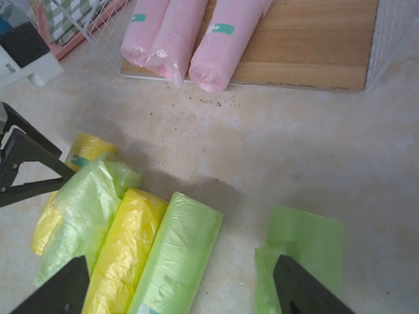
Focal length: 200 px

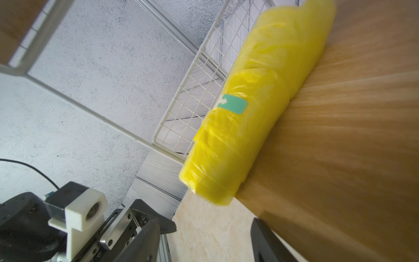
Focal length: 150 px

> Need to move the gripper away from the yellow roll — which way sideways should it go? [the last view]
left
